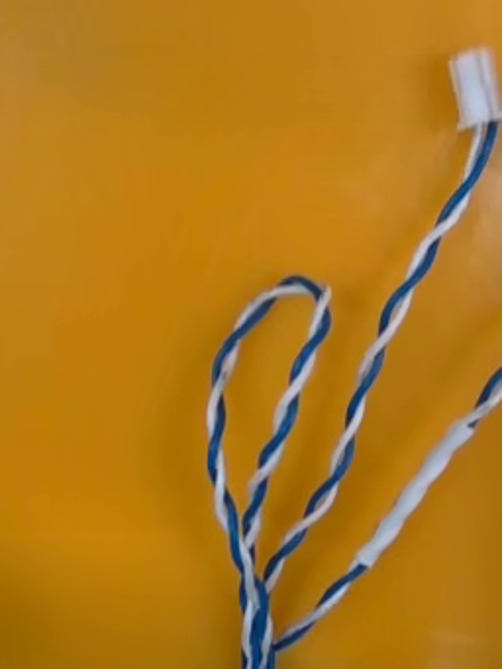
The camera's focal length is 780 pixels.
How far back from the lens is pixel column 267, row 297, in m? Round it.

Its depth is about 0.10 m.

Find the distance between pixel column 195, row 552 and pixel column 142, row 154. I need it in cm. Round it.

Roughly 5 cm in a straight line.

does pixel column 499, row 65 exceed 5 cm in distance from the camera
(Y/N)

Y

